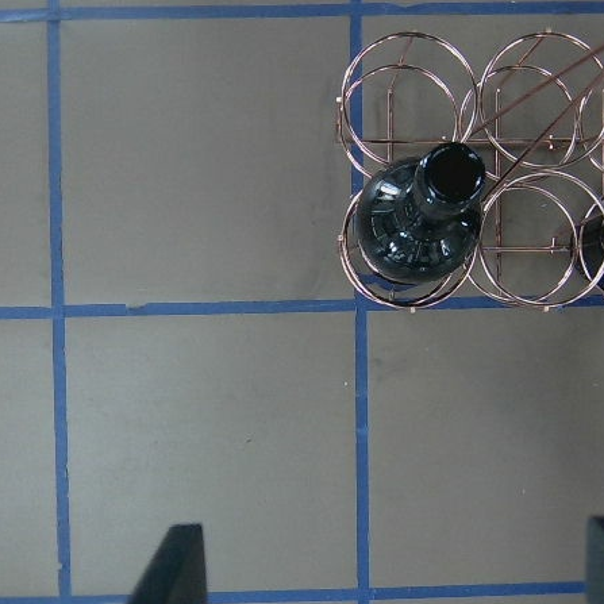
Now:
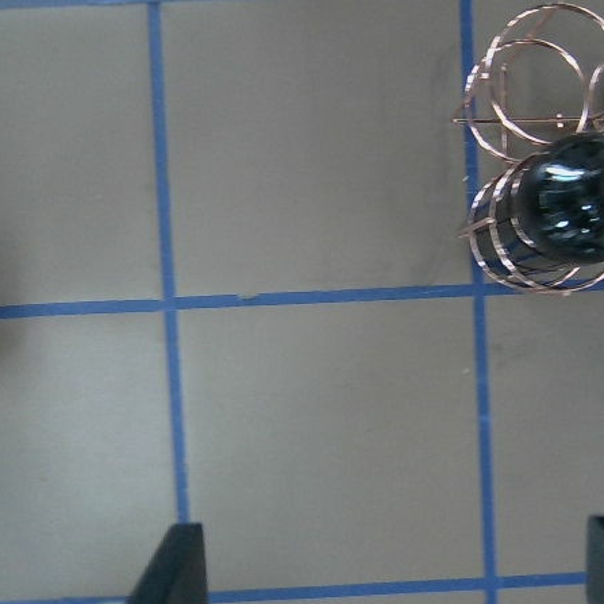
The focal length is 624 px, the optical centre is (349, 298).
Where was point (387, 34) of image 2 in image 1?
[276, 57]
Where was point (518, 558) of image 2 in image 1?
[391, 570]
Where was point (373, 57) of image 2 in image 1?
[263, 78]
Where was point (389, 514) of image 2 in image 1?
[269, 523]
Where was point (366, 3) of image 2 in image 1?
[258, 27]
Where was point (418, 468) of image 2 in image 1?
[298, 478]
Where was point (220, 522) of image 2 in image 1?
[100, 528]
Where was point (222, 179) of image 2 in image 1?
[112, 190]
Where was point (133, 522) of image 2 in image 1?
[14, 525]
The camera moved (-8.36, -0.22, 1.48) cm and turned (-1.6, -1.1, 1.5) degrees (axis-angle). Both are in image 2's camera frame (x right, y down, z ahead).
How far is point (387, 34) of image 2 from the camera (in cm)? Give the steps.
Same point in image 1: (276, 57)
Lens distortion: small
Corrected for the turn = (276, 57) rotated by (1.6, 1.1, -1.5) degrees = (281, 39)
Shift in x = 281 − 387 = -106 px
Pixels from centre = 281 − 349 = -68 px
Depth = (focal length × move right − pixels from centre × move ahead) / shift = (624 × (-8.36) − (-68) × 1.48) / (-106) = (-5216.64 − (-100.64)) / (-106) = -5116 / (-106) = 48.3 cm
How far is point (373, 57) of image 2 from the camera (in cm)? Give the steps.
Same point in image 1: (263, 78)
Lens distortion: small
Corrected for the turn = (263, 78) rotated by (1.6, 1.1, -1.5) degrees = (268, 61)
Shift in x = 268 − 373 = -105 px
Pixels from centre = 268 − 349 = -81 px
Depth = (focal length × move right − pixels from centre × move ahead) / shift = (624 × (-8.36) − (-81) × 1.48) / (-105) = (-5216.64 − (-119.88)) / (-105) = -5096.76 / (-105) = 48.5 cm
